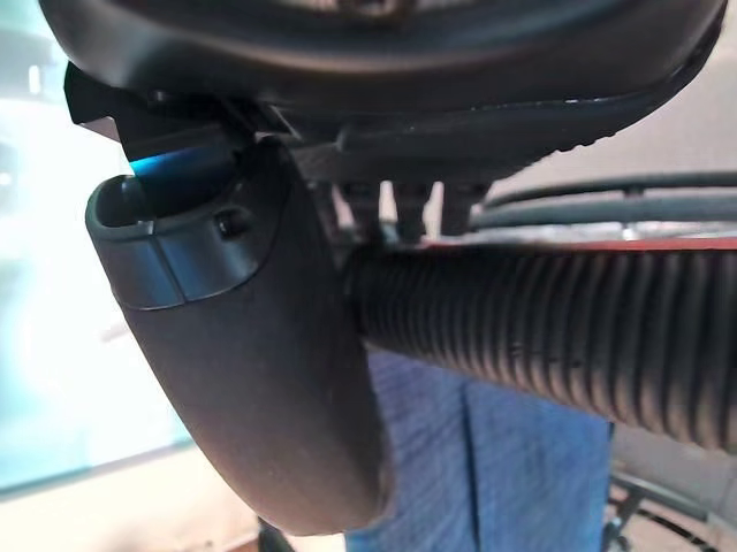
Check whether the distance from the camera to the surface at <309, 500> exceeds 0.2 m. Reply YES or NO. NO.
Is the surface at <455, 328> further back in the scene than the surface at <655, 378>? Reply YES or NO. YES.
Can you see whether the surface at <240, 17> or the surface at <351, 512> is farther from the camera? The surface at <351, 512>.
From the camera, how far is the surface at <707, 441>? 0.055 m.
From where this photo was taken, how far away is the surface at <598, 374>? 0.062 m.
